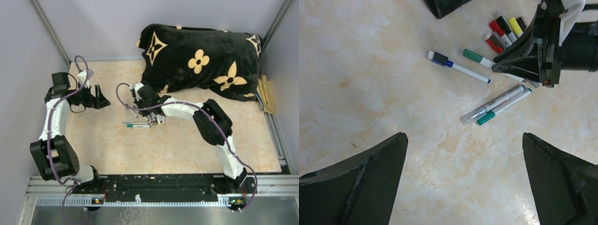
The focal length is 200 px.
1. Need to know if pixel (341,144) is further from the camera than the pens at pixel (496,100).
No.
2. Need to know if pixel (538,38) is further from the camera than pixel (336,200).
Yes.
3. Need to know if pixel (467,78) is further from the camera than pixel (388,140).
Yes.
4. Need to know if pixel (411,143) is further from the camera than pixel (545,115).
No.
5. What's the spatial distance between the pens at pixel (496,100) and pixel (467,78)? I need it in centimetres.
6.3
